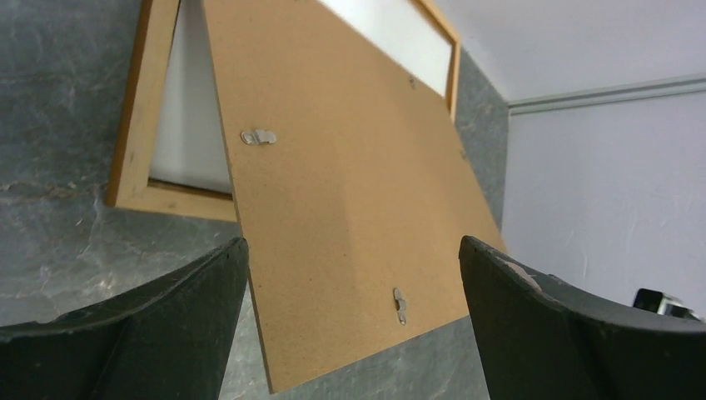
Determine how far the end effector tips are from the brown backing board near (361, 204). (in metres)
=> About 0.100 metres from the brown backing board near (361, 204).
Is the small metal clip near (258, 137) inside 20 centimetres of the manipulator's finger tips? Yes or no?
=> yes
